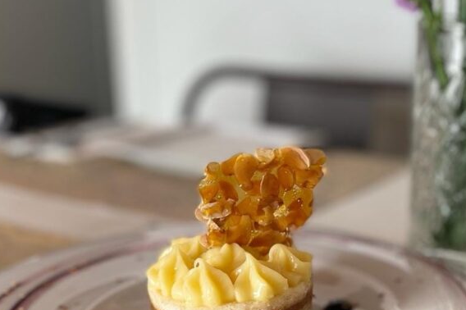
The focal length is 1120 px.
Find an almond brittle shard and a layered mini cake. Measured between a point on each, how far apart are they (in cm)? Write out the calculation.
Almond brittle shard: at (259, 195), depth ~ 51.2 cm
Layered mini cake: at (239, 271), depth ~ 50.8 cm
Offset across the image ~ 3.5 cm
Depth offset = 51.2 - 50.8 = 0.4 cm
Total distance = sqrt(offset across the image**2 + depth offset**2) = sqrt(3.5**2 + 0.4**2) = 3.5 cm
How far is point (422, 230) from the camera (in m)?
0.66
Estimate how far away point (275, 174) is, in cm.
51.3
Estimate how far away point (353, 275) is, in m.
0.59
